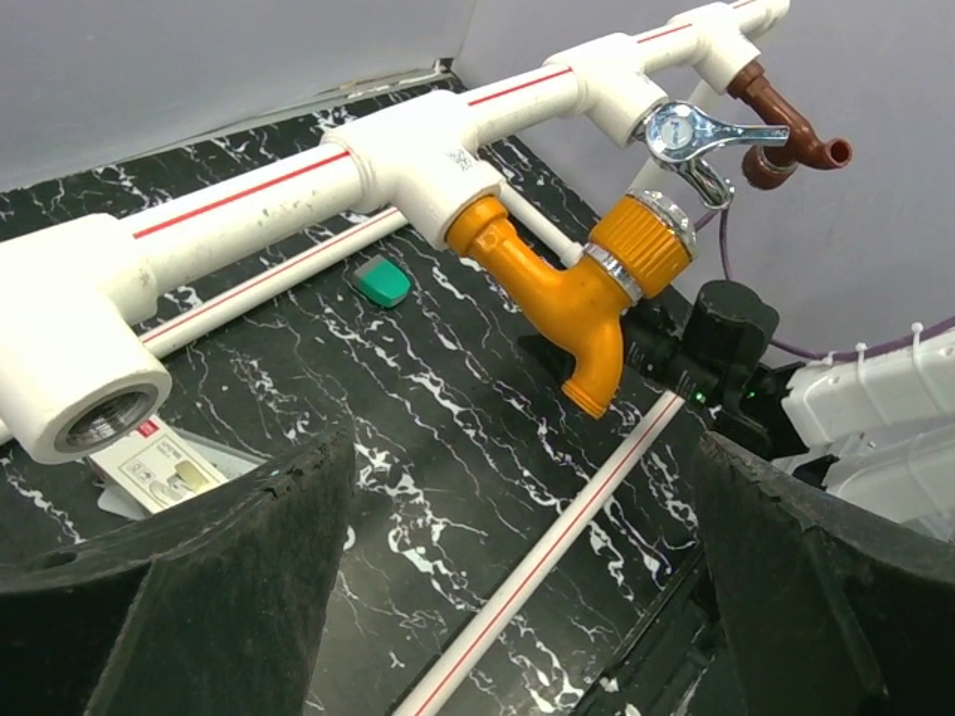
The left-right offset of the white fitting at x=409, y=142 with respect to the end effector is 45 mm to the left.
With respect to the fingers, the dark reddish-brown faucet at x=769, y=163 is located on the right.
